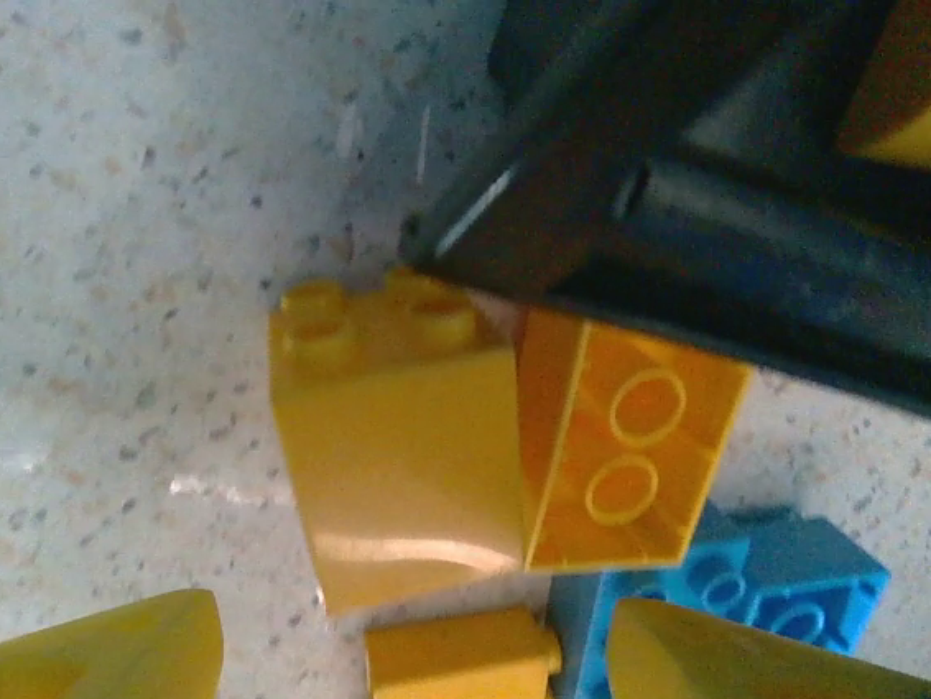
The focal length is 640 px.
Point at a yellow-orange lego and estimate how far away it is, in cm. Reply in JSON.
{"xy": [458, 683], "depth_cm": 13.3}
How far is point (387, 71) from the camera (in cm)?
9.2
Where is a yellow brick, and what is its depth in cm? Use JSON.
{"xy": [392, 382], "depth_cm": 8.1}
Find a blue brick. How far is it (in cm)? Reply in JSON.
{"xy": [778, 571], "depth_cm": 12.9}
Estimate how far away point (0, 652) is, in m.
0.070
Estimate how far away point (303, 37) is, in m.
0.088
